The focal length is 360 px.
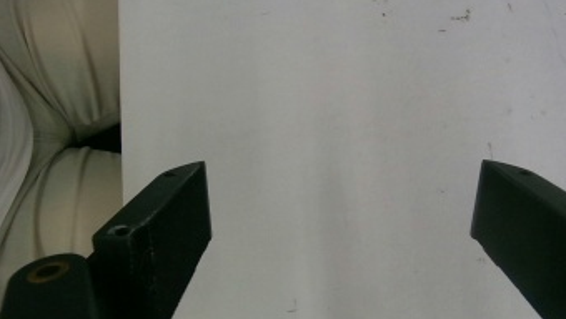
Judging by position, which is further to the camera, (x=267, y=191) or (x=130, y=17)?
(x=130, y=17)

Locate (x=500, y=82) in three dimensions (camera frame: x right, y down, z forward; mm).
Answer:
(142, -51, 225)

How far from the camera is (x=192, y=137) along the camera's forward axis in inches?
9.38

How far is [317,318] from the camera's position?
0.677 ft

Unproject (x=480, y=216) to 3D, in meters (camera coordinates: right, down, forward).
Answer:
(0.055, 0.016, 0.097)

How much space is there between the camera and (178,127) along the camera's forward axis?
0.241m

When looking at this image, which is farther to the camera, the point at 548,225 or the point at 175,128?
the point at 175,128

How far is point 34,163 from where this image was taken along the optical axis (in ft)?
1.266

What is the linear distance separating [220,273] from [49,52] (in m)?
0.332

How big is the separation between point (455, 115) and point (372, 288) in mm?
120

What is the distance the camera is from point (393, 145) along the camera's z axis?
0.733 ft

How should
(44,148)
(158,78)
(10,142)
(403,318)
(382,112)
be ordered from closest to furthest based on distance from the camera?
(403,318)
(382,112)
(158,78)
(10,142)
(44,148)

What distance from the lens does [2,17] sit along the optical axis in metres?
0.397

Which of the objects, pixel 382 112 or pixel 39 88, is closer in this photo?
pixel 382 112

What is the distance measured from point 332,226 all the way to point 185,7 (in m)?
0.183

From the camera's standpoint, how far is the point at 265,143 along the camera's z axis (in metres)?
0.232

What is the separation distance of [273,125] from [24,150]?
0.936ft

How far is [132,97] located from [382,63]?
0.550 ft

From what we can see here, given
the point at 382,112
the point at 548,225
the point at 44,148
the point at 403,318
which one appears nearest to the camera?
the point at 548,225

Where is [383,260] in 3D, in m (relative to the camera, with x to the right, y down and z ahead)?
(0.060, 0.060, 0.209)

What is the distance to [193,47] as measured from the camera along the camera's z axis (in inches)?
9.93

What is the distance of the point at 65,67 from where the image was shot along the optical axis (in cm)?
40.5

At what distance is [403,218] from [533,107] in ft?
0.367
